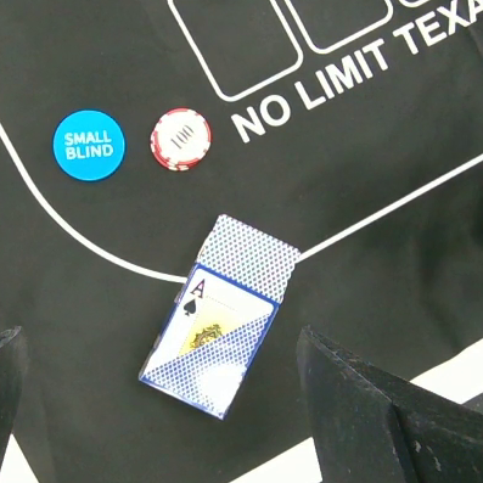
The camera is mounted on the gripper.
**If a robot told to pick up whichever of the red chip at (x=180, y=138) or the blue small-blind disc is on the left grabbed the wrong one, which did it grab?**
the red chip

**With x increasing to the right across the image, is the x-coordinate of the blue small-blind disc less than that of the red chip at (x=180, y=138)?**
yes

